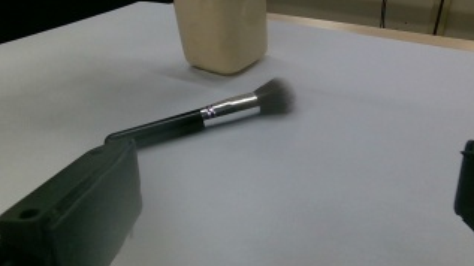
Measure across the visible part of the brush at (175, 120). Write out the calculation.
Real span ≈ 15.8 cm
Endpoints: (108, 136), (291, 93)
Apparent span = sqrt((291 - 108)^2 + (136 - 93)^2) = 188 px
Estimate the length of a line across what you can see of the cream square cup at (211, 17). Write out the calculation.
Real span ≈ 9.4 cm
Endpoints: (179, 23), (264, 9)
Apparent span = sqrt((264 - 179)^2 + (23 - 9)^2) = 86 px
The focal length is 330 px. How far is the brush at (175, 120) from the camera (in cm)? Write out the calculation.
Depth = focal length * real span / apparent span = 330 * 15.8 / 188 = 27.7 cm
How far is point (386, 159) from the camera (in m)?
0.24
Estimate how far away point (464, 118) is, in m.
0.27
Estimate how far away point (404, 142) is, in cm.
25.1
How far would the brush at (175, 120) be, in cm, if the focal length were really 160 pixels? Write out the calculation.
Depth = focal length * real span / apparent span = 160 * 15.8 / 188 = 13.4 cm
